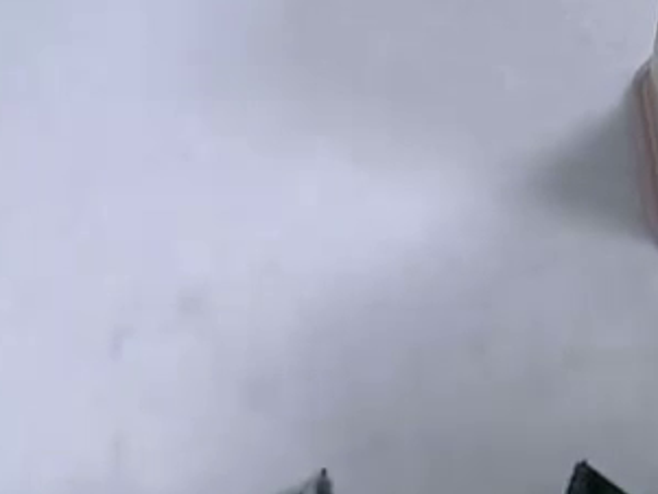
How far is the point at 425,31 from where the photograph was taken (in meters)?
0.329

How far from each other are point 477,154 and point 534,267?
0.044 m

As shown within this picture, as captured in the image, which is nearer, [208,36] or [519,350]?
[519,350]

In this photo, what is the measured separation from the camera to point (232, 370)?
0.266 m

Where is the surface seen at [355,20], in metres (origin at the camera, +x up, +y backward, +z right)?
(0.075, -0.337, 0.009)

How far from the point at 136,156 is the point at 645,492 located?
0.182 metres

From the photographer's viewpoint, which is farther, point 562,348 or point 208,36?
point 208,36

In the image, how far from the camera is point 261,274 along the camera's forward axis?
0.283m

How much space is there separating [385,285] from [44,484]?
10.4 cm

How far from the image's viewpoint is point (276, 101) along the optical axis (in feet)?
1.052

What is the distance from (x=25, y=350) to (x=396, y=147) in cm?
12.3

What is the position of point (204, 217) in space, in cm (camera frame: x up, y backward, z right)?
(0.9, -29.7, -3.7)

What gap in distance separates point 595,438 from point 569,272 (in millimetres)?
50

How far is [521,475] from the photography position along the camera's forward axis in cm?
23.7

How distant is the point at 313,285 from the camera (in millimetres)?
278

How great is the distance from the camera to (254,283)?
0.923 feet

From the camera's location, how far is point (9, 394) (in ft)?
0.889

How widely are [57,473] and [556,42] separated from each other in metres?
0.199

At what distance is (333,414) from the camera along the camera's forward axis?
25.4cm

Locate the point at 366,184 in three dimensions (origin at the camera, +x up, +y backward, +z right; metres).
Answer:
(0.019, -0.296, 0.011)
